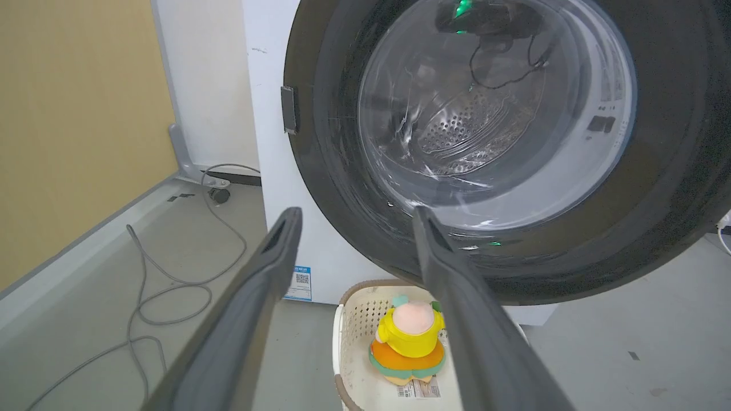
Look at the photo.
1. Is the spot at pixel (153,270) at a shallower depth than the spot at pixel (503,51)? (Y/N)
N
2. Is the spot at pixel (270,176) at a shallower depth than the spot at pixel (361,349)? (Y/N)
Y
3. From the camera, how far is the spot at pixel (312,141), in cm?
39.8 cm
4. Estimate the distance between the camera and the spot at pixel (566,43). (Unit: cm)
34.4 cm
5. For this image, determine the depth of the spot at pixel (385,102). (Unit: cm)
41.7 cm
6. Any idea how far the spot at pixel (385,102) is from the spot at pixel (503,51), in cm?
17.3 cm
